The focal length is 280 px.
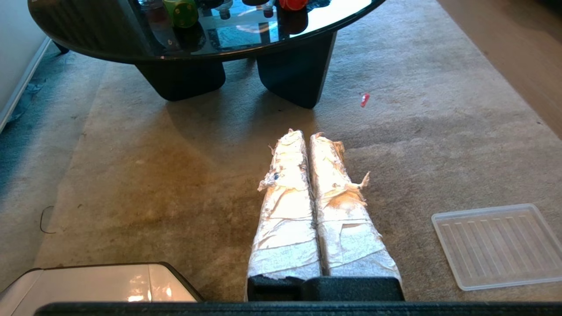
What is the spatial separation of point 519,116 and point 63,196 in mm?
1457

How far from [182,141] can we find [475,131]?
0.943 metres

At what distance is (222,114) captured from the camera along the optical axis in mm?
989

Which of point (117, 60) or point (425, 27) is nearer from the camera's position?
point (117, 60)

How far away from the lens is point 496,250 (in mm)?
669

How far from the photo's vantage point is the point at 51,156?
93.5cm

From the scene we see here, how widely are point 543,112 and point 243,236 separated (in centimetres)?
103.8

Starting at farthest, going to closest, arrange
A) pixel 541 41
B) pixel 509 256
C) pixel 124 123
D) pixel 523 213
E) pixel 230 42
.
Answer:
pixel 541 41
pixel 124 123
pixel 523 213
pixel 509 256
pixel 230 42

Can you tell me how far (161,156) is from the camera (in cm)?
90.3

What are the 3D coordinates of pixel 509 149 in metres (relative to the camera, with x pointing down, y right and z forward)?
(-0.037, 0.686, 0.828)

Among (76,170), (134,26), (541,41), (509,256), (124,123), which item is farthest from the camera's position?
(541,41)

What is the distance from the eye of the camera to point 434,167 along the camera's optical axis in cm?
81.0

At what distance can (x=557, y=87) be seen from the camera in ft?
3.160

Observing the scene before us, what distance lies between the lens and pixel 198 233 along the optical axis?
749 mm

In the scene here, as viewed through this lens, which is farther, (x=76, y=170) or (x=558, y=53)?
(x=558, y=53)

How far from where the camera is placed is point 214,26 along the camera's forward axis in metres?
0.512

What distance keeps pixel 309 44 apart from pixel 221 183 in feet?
1.519

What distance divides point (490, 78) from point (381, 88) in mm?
403

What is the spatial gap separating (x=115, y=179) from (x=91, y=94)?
46.2 cm

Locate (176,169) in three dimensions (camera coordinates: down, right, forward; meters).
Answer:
(0.025, -0.324, 0.870)

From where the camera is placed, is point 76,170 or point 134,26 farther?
point 76,170

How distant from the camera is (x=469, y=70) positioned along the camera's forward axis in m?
1.029

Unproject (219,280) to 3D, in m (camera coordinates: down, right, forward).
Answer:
(0.291, -0.149, 0.680)
